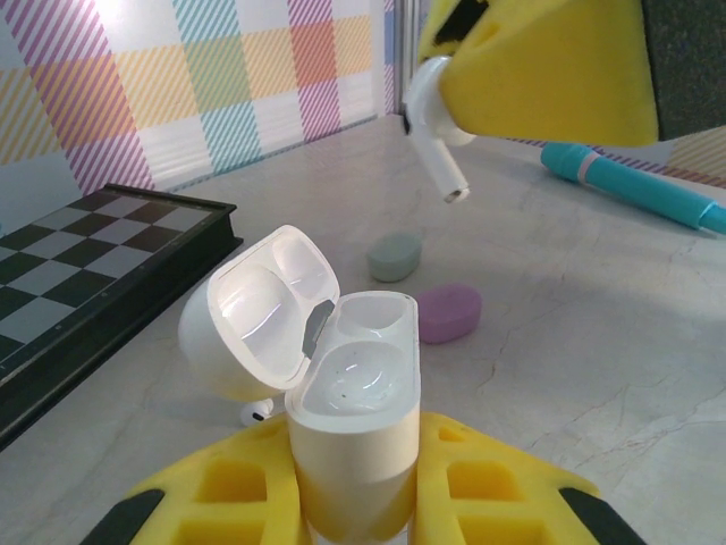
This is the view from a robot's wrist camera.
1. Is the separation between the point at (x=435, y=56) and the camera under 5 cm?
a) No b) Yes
a
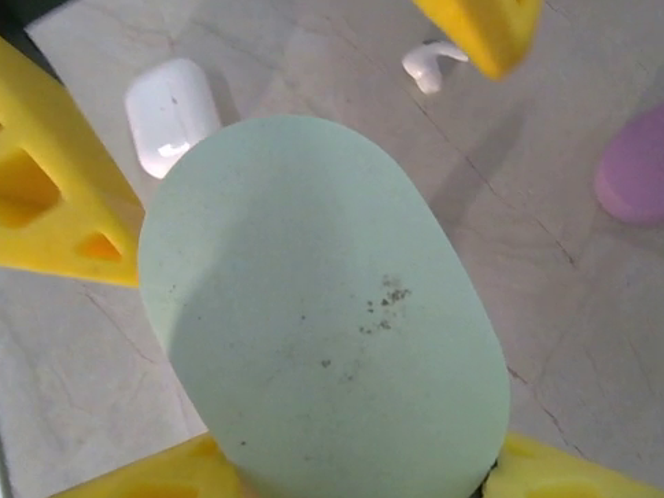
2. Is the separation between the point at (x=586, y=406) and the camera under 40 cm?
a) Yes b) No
a
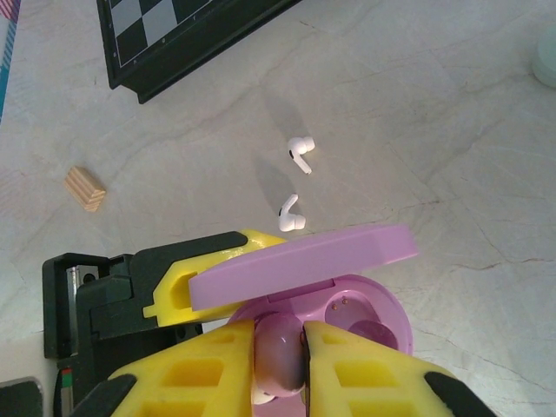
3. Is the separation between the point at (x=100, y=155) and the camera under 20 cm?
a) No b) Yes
a
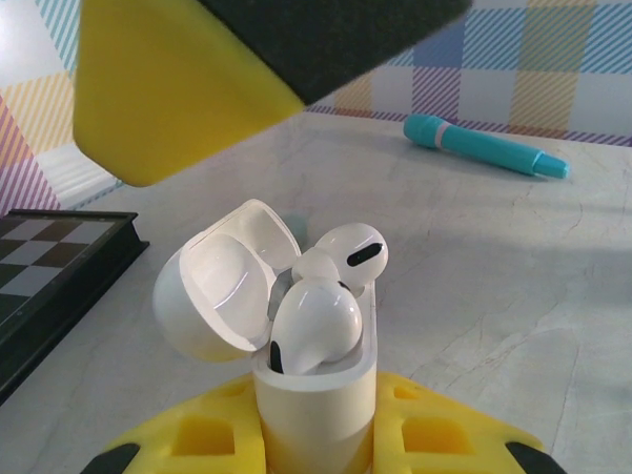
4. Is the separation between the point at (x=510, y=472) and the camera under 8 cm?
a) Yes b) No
a
